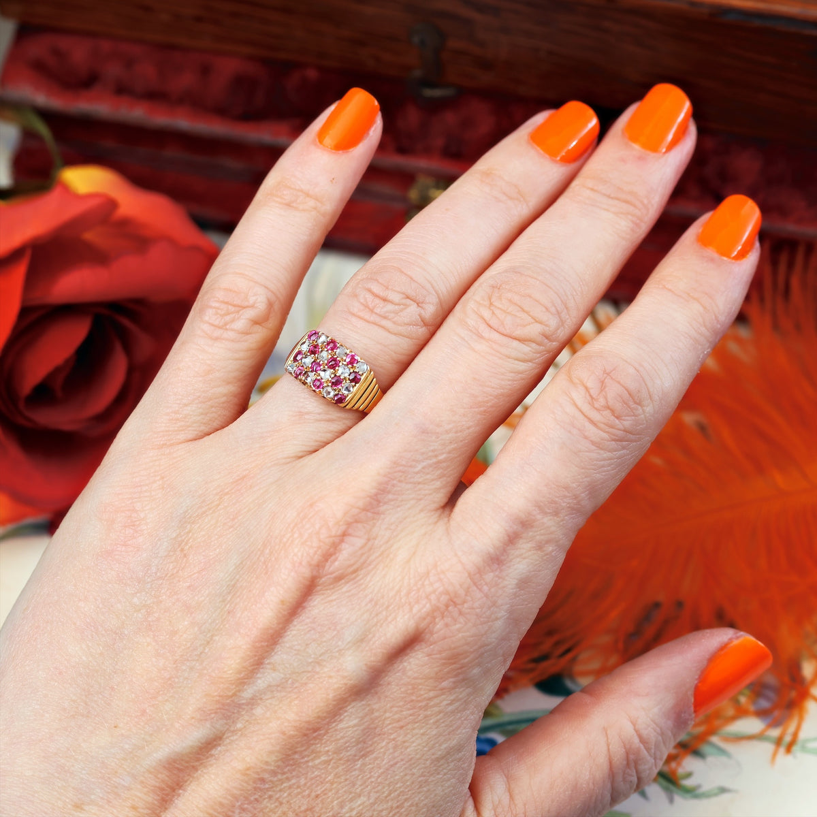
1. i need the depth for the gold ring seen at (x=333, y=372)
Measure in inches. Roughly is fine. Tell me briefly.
The camera is 9 inches from the gold ring seen at (x=333, y=372).
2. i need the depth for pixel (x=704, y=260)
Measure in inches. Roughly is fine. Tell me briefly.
The camera is 10 inches from pixel (x=704, y=260).
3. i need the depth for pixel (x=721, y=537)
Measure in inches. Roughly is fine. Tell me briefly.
The camera is 10 inches from pixel (x=721, y=537).
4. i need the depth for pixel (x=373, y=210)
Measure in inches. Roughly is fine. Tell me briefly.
The camera is 13 inches from pixel (x=373, y=210).
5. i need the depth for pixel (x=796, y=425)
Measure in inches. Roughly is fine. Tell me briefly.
The camera is 11 inches from pixel (x=796, y=425).
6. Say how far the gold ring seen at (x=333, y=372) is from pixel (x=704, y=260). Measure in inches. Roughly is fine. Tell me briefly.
Roughly 3 inches.
